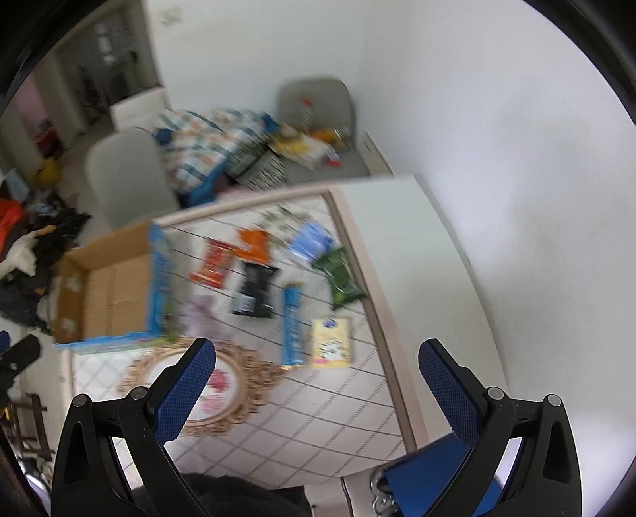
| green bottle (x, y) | Green bottle not found |
